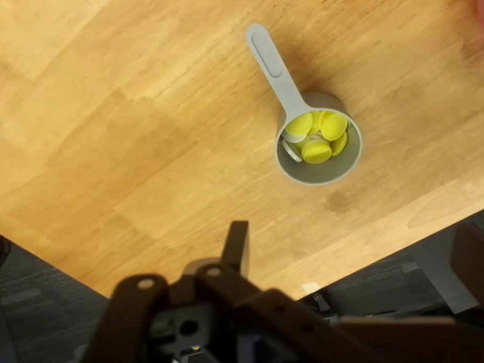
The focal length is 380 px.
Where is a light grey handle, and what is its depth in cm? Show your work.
Position in the image: (258, 39)
Edges: (250, 26), (299, 114)
Apparent span = √((299 - 250)² + (114 - 26)²) = 101 px
Actual span ≈ 8.5 cm
Depth = focal length · actual span / apparent span = 380 · 8.5 / 101 = 32.0 cm
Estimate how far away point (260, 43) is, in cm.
31.3
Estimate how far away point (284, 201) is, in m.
0.48
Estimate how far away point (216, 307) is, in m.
0.11
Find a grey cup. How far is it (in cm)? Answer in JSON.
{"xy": [323, 173], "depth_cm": 40.2}
